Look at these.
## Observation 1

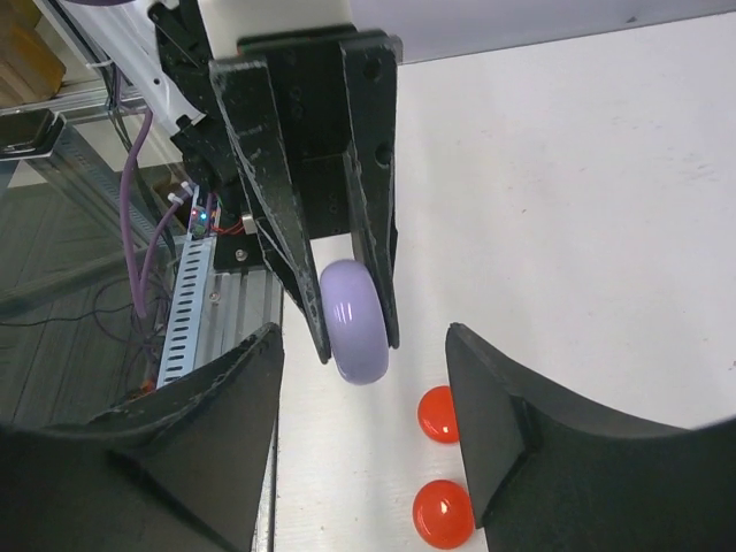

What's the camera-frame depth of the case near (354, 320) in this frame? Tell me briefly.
Somewhere near 0.164 metres.

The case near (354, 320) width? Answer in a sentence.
I'd estimate 0.021 metres.

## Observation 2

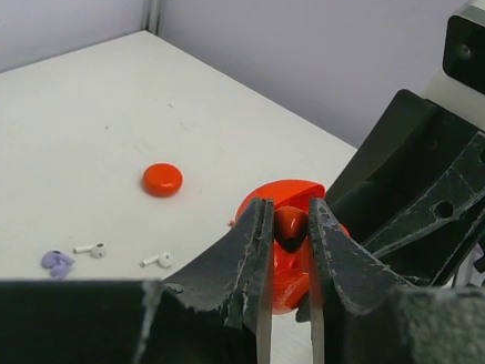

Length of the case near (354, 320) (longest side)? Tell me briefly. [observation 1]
Roughly 0.049 metres.

